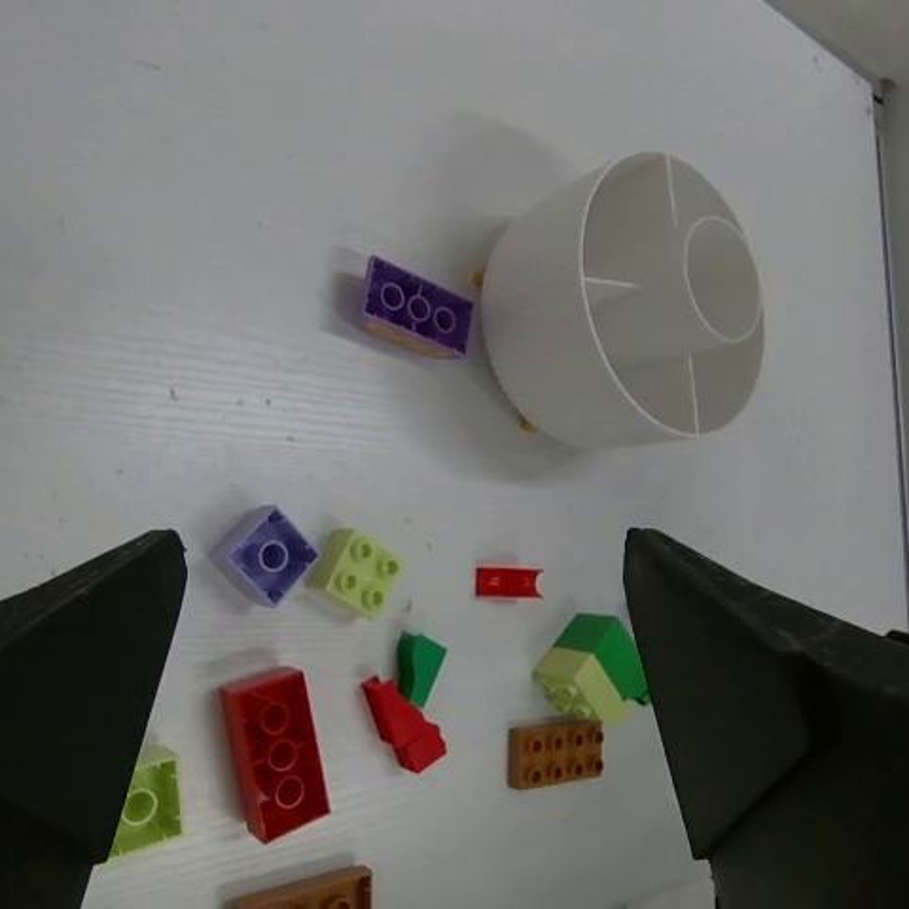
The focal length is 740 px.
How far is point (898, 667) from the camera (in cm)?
7.7
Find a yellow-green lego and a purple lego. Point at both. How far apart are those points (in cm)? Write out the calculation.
Yellow-green lego: at (356, 569), depth ≈ 34.2 cm
Purple lego: at (264, 553), depth ≈ 32.7 cm
Gap in the image plane ≈ 4.0 cm
Depth gap = 34.2 - 32.7 = 1.5 cm
Straight-line distance = sqrt(gap in the image plane^2 + depth gap^2) = sqrt(4.0^2 + 1.5^2) = 4.3 cm
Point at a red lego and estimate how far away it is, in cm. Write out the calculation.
Pixel: (267, 718)
Edges: (259, 675), (292, 831)
Apparent size = sqrt((292 - 259)^2 + (831 - 675)^2) = 159 px
Physical size ≈ 6.8 cm
Distance = focal length * physical size / apparent size = 740 * 6.8 / 159 = 31.6 cm
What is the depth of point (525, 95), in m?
0.460
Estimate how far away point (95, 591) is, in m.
0.114
